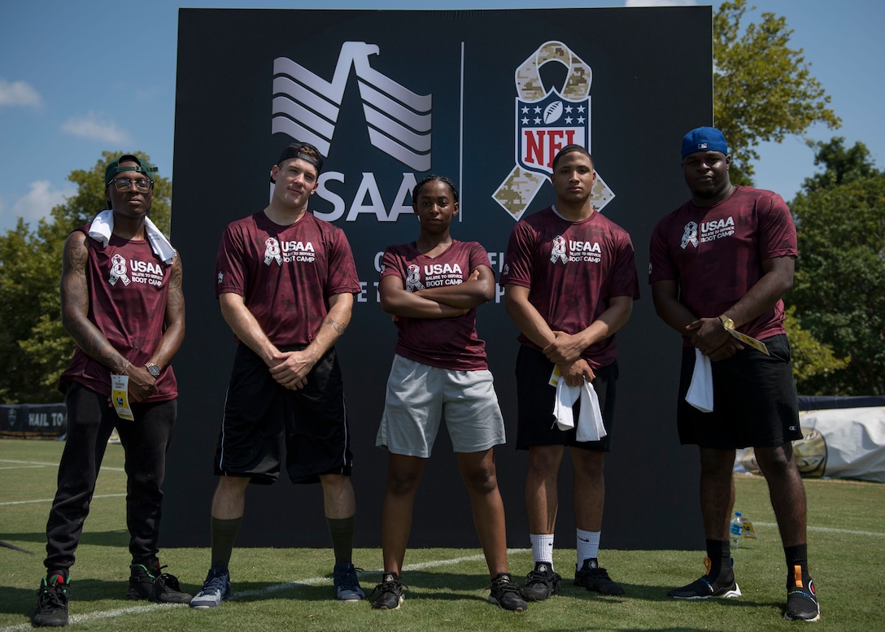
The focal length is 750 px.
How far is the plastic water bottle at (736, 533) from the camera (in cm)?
453.1
